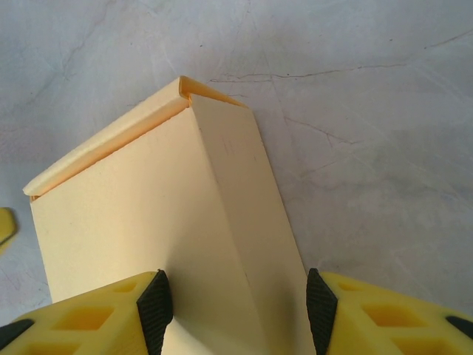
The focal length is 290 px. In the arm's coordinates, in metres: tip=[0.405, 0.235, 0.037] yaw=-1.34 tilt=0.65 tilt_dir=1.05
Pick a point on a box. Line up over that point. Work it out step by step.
Box: pixel (148, 221)
Where the gripper would land: (237, 288)
Gap right in the image ≈ -0.025 m
Gap up in the image ≈ 0.022 m
Image right, in the arm's axes = (cos(yaw), sin(yaw)) = (cos(-1.34), sin(-1.34)) = (0.229, -0.973)
Image up, in the arm's axes = (-sin(yaw), cos(yaw)) = (0.973, 0.229)
Move = gap right * image right + gap up * image up = -0.025 * (0.229, -0.973) + 0.022 * (0.973, 0.229) = (0.016, 0.029) m
Goal = tip + move = (0.405, 0.235) + (0.016, 0.029) = (0.421, 0.264) m
Distance to move = sqrt(0.016^2 + 0.029^2) = 0.033 m
Lined up already (within 0.02 m)? 0.033 >= 0.02, so no
